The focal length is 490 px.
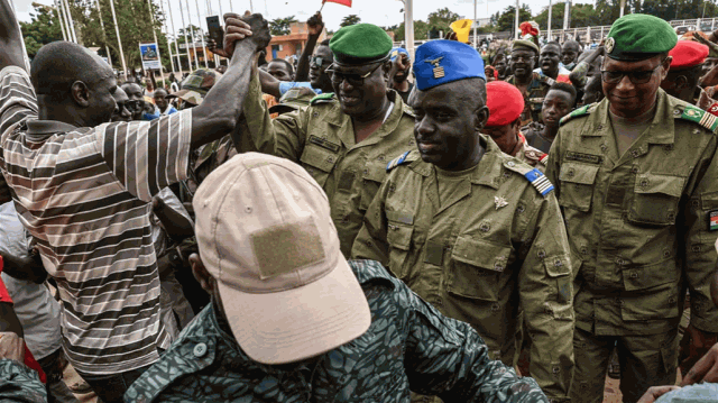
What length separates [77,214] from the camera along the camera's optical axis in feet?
6.47

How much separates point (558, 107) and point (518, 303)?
2.76m

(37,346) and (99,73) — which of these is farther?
(37,346)

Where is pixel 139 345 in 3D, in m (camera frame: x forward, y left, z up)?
(2.19, 0.99, -0.65)

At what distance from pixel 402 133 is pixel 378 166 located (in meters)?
0.30

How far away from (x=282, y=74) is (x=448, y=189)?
172 inches

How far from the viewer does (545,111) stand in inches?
179

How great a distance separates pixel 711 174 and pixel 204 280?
2.53 m

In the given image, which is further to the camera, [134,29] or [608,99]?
[134,29]

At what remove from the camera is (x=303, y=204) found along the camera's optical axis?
1.04 m

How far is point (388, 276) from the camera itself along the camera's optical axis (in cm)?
138

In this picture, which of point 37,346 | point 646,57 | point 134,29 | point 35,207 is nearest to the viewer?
point 35,207

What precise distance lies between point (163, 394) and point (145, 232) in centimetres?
121

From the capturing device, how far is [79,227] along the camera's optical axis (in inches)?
78.8

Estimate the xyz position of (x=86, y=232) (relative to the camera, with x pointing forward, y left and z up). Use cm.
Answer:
(201, 112, -13)

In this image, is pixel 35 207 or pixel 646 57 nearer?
pixel 35 207

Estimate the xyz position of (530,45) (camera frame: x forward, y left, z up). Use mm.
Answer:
(6625, -2325, 2119)

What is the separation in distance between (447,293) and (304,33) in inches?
2024

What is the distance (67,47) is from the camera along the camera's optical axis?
212 cm

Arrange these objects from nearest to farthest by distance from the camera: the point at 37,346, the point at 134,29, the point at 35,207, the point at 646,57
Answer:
the point at 35,207 → the point at 646,57 → the point at 37,346 → the point at 134,29

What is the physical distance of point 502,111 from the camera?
124 inches

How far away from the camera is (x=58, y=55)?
208 cm

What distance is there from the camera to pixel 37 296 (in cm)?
304
